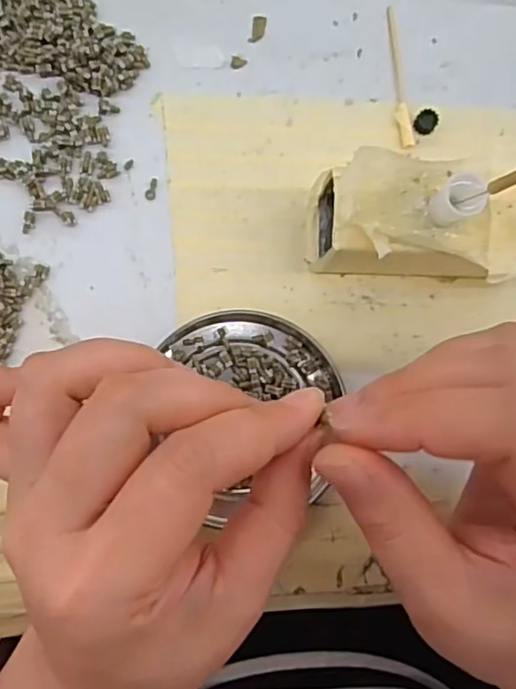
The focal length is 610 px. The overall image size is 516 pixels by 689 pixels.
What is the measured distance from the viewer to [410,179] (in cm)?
21.9

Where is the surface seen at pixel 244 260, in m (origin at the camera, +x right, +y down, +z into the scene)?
(-0.006, -0.033, 0.241)

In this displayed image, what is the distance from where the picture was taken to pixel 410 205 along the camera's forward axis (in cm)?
21.7

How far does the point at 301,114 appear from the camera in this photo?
9.91 inches

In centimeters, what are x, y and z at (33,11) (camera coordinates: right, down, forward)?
(-8.7, -12.8, 23.7)

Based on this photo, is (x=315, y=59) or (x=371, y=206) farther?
(x=315, y=59)

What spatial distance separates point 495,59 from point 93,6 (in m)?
0.165

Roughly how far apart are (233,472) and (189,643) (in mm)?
53

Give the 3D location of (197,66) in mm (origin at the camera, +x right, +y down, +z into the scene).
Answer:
(-25, -110, 248)

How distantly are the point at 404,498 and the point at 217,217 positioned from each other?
13.5 centimetres

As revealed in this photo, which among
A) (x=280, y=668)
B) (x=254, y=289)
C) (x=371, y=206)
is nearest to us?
(x=371, y=206)

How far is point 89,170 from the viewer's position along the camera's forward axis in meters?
0.235

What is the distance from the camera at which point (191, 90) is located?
247mm

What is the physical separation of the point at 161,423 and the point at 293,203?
13.0cm

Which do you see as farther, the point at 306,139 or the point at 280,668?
the point at 280,668

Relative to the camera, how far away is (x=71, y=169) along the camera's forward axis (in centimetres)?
23.3

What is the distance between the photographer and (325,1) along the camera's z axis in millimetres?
259

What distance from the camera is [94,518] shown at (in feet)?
0.462

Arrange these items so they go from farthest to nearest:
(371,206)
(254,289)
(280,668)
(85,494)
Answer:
1. (280,668)
2. (254,289)
3. (371,206)
4. (85,494)

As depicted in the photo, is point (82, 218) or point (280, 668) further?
point (280, 668)

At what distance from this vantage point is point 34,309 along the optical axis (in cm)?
22.7

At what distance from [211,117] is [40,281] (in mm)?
94

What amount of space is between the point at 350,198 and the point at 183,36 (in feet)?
0.342
